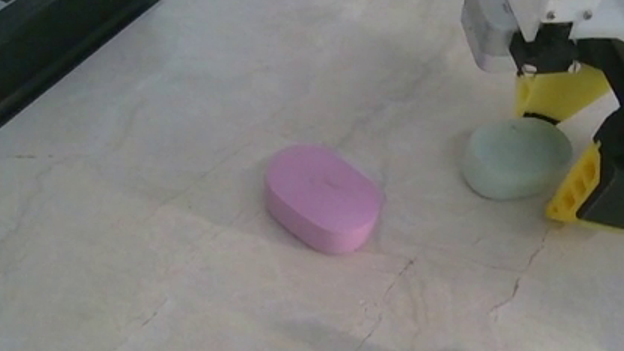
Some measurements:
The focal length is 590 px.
Operator: Jaw opening for the purple case at (x=323, y=201), in centimetres? Reply in plain English.
Robot: The estimated width of the purple case at (x=323, y=201) is 6.0 centimeters.
Operator: Ranking the purple case at (x=323, y=201) and the mint case at (x=516, y=158) by distance from the camera, which comes out farther? Reply in plain English.
Robot: When the purple case at (x=323, y=201) and the mint case at (x=516, y=158) are compared by camera distance, the farther is the mint case.
